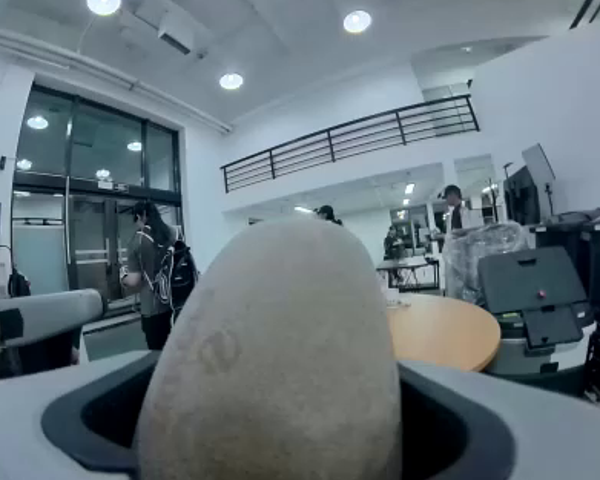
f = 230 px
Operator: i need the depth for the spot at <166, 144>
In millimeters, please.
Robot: 4858 mm
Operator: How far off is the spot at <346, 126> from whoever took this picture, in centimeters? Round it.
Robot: 494 cm
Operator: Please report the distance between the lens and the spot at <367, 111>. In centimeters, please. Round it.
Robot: 485 cm
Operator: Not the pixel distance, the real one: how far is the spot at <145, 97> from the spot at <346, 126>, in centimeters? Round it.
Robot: 451 cm
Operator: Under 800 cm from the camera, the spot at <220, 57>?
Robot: Yes
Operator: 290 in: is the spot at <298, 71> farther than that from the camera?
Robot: No
